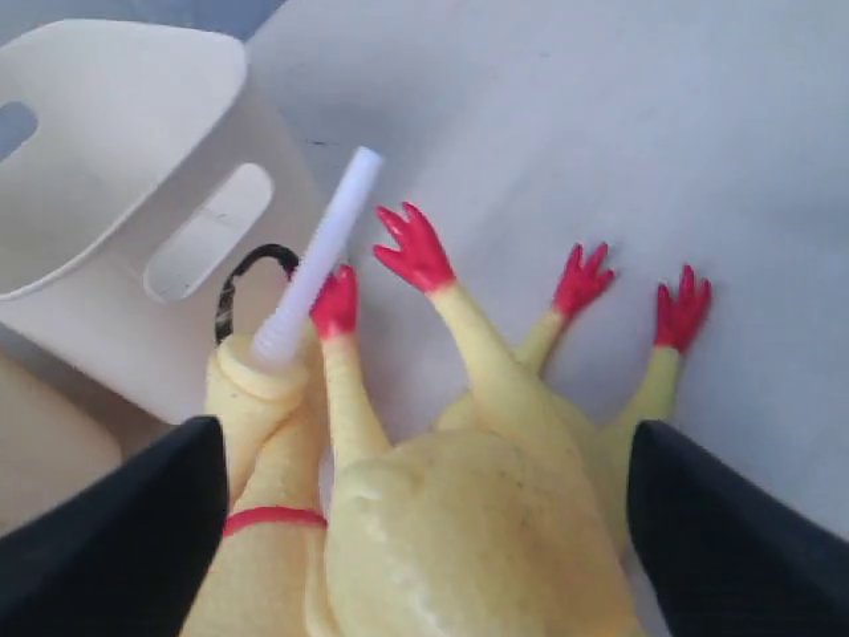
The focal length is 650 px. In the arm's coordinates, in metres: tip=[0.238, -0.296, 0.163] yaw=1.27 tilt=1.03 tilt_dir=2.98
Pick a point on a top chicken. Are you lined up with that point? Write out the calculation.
Top chicken: at (478, 478)
Going straight down, the gripper lands at: (476, 541)
Gap right in the picture: about 0.001 m
Gap up in the picture: about 0.016 m
Picture right, in the arm's axes = (cos(yaw), sin(yaw)) = (cos(1.27), sin(1.27)) = (0.296, 0.955)
Picture up, in the arm's axes = (-sin(yaw), cos(yaw)) = (-0.955, 0.296)
Move = gap right * picture right + gap up * picture up = 0.001 * (0.296, 0.955) + 0.016 * (-0.955, 0.296) = (-0.015, 0.006) m
Target = tip + move = (0.238, -0.296) + (-0.015, 0.006) = (0.223, -0.290) m
Distance to move = sqrt((-0.015)^2 + 0.006^2) = 0.016 m
Lined up (within 0.02 m)? 0.016 < 0.02, so yes
